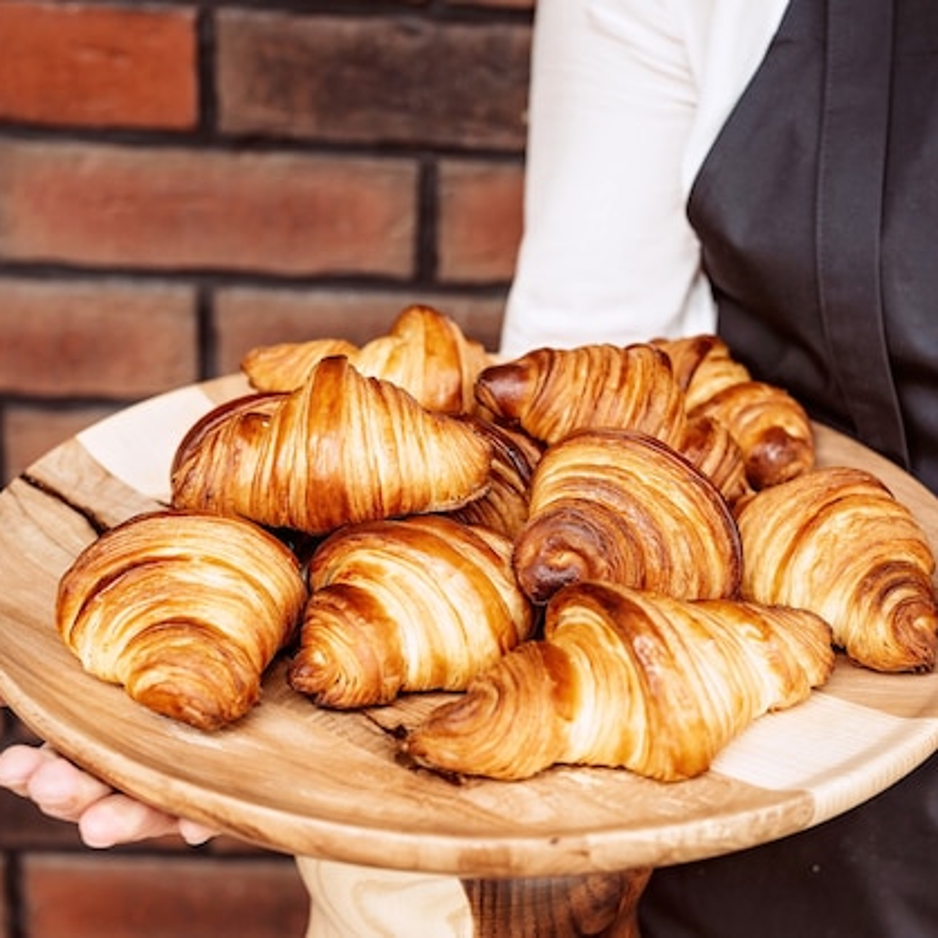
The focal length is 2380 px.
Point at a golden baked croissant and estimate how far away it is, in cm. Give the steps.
Pixel: (627, 687)
Endpoints: (407, 737), (829, 638)
Size in the image = √((829 − 407)² + (737 − 638)²) = 433 px
True size ≈ 15.9 cm
Depth = focal length × true size / size in the image = 2380 × 15.9 / 433 = 87.4 cm
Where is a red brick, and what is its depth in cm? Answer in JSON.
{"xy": [205, 209], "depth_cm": 143.0}
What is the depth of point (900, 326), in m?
1.111
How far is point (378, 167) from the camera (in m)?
1.428
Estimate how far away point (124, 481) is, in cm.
103.4
